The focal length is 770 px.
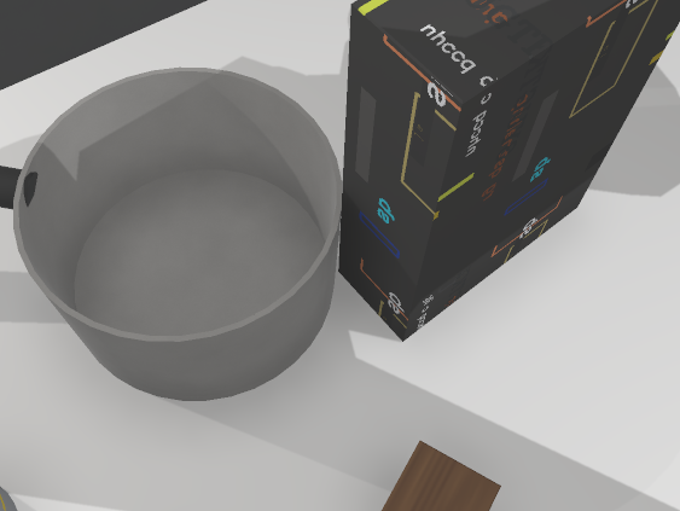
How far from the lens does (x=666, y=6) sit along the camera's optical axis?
1.143ft

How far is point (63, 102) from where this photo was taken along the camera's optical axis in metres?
0.553

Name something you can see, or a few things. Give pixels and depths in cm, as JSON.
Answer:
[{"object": "cube", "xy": [435, 510], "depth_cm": 37.5}, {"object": "box", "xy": [494, 100], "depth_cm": 29.6}, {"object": "pot", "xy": [167, 225], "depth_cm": 50.1}]

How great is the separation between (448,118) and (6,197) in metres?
0.245

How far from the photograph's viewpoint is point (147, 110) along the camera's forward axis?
0.465 m

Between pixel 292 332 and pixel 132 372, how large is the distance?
0.090 m

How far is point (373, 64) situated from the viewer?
31.3cm

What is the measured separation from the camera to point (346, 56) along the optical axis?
0.581 m

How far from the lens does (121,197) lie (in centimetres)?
50.9

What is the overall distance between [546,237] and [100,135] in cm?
28.7

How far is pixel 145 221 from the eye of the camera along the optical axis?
502mm

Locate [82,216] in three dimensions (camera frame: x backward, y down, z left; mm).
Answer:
(-481, -24, 160)

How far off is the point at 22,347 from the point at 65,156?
0.118 meters

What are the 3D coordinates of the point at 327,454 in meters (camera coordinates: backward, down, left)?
(-0.434, 0.114, 0.007)

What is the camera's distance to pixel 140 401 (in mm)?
447
